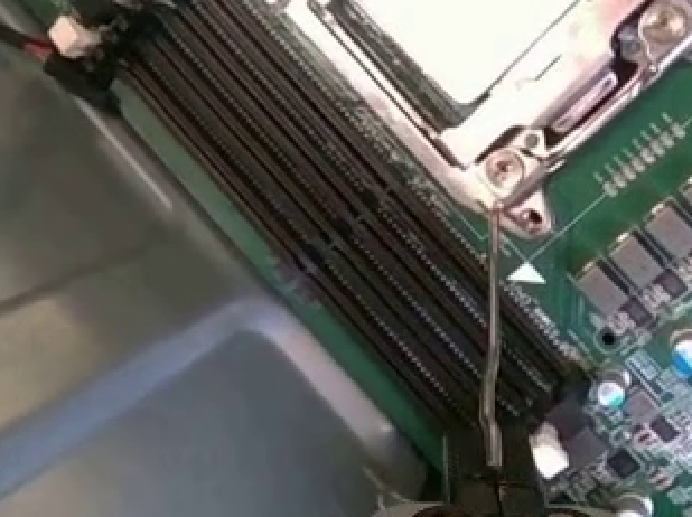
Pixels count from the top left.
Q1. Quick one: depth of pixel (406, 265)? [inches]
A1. 8.4 inches from the camera.

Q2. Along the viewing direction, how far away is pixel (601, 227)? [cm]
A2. Maybe 19.6 centimeters.

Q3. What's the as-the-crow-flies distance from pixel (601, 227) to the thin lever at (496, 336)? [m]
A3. Somewhere around 0.036 meters.

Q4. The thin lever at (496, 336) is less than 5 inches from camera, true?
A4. no

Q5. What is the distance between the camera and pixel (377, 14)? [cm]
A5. Approximately 19.5 centimeters.

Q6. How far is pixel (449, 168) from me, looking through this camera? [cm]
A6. It's 20.3 centimeters away.

